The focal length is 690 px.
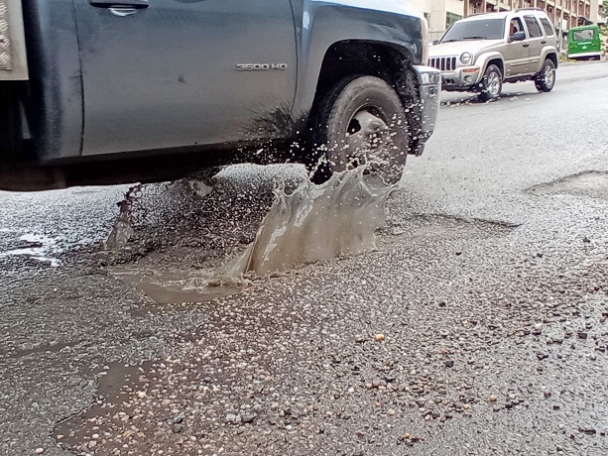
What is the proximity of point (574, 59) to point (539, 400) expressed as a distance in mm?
41561

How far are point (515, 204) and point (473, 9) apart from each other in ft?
144

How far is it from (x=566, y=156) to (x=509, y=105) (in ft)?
23.6

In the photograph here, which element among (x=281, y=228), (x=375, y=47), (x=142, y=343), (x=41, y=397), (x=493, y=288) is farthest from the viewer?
(x=375, y=47)

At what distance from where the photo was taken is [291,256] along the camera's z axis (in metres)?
3.82

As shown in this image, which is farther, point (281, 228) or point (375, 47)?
point (375, 47)

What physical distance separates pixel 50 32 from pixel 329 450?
2.04m

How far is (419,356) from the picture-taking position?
2.63m

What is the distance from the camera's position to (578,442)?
2.07m

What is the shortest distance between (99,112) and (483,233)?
243 centimetres

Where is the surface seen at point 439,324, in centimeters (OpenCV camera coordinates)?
(56, 40, 293)

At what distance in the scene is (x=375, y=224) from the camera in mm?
4443

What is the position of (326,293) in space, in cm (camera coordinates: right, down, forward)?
(11, 32, 332)

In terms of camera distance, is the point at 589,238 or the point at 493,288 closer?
the point at 493,288

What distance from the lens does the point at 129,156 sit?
337cm

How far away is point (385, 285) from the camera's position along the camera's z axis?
11.2 feet

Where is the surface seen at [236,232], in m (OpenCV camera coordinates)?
(-0.43, 0.03, 4.41)

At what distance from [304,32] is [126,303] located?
1.88m

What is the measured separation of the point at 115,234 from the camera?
4.32 m

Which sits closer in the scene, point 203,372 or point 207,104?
point 203,372

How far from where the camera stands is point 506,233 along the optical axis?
4.28 meters

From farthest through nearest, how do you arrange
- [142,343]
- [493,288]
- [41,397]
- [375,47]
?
[375,47] > [493,288] > [142,343] > [41,397]

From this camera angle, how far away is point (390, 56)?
495 cm
